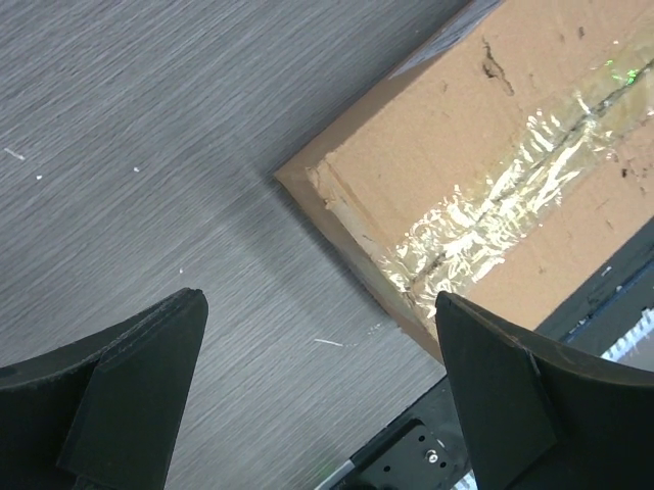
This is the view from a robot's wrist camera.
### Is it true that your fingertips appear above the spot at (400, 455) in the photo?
Yes.

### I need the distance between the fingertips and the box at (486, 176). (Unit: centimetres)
About 12.0 cm straight-line.

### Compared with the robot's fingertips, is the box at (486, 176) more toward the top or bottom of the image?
The box at (486, 176) is nearer the top of the image than the robot's fingertips.

